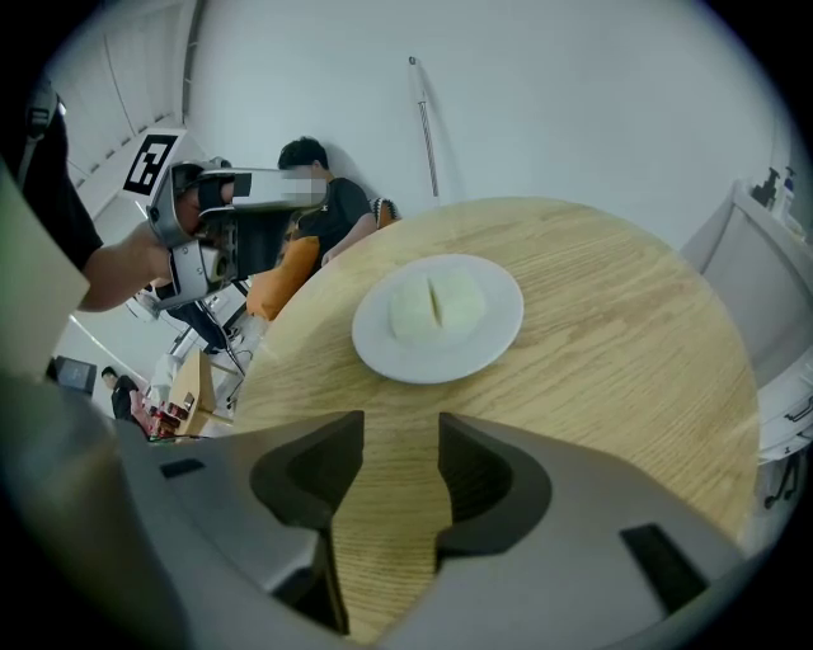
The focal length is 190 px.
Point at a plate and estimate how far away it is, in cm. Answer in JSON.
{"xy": [452, 357], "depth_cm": 13.6}
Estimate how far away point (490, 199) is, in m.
0.32
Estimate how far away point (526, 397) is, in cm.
10.4
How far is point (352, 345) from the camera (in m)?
0.18
